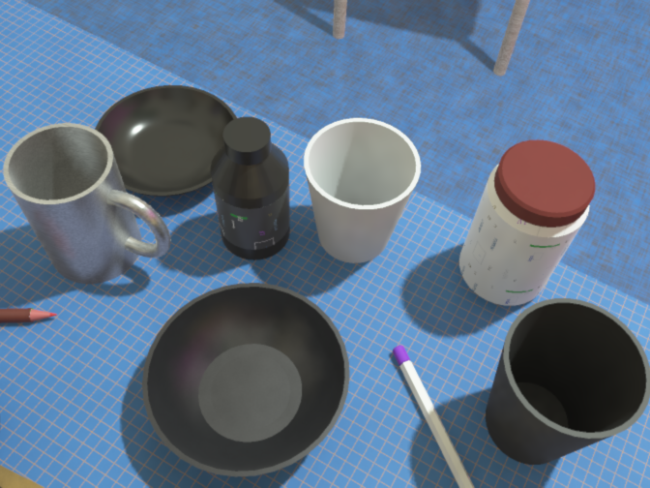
Q1. How far away does the bowl at (165, 137) sit from the point where this was shot? Give it in cm.
A1. 57.5 cm

Q2. Estimate depth: the cup at (359, 178). Give it in cm.
A2. 52.4 cm

Q3. In this picture, how far from the camera is the jar at (525, 221)? Give it in cm.
A3. 41.8 cm

Q4. Compute the depth of the point at (210, 86) in camera coordinates. Give it in cm.
A4. 148.8 cm

